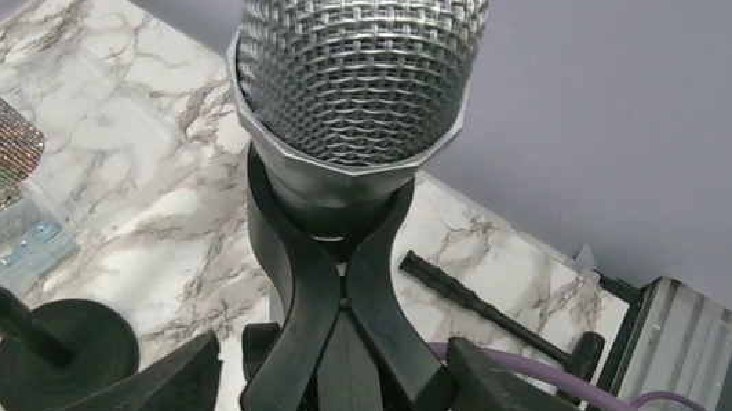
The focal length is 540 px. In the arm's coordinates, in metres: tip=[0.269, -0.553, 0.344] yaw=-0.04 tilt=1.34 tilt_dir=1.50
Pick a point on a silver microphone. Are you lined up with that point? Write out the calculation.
Silver microphone: pixel (353, 51)
Spot straight below the gripper: (332, 350)
Gap right in the image ≈ -0.005 m (as if seen from straight overhead; perspective puts the point's pixel right of the landing spot)
Gap up in the image ≈ 0.021 m
Image right, in the arm's axes = (cos(yaw), sin(yaw)) = (cos(-0.04), sin(-0.04)) = (0.999, -0.040)
Image up, in the arm's axes = (-sin(yaw), cos(yaw)) = (0.040, 0.999)
Move = gap right × image right + gap up × image up = -0.005 × (0.999, -0.040) + 0.021 × (0.040, 0.999) = (-0.004, 0.021) m
Goal = tip + move = (0.269, -0.553) + (-0.004, 0.021) = (0.265, -0.532) m
Length of the move = √((-0.004)² + 0.021²) = 0.021 m
Lined up (within 0.02 m)? 0.021 ≥ 0.02, so no
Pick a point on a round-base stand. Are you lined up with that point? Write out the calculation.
Round-base stand: pixel (31, 389)
Spot straight below the gripper: (332, 350)
Gap right in the image ≈ -0.206 m
Gap up in the image ≈ 0.060 m (as if seen from straight overhead; perspective puts the point's pixel below the landing spot)
Image right, in the arm's axes = (cos(yaw), sin(yaw)) = (cos(-0.04), sin(-0.04)) = (0.999, -0.040)
Image up, in the arm's axes = (-sin(yaw), cos(yaw)) = (0.040, 0.999)
Move = gap right × image right + gap up × image up = -0.206 × (0.999, -0.040) + 0.060 × (0.040, 0.999) = (-0.203, 0.068) m
Goal = tip + move = (0.269, -0.553) + (-0.203, 0.068) = (0.066, -0.485) m
Length of the move = √((-0.203)² + 0.068²) = 0.214 m
Lined up (within 0.02 m)? 0.214 ≥ 0.02, so no
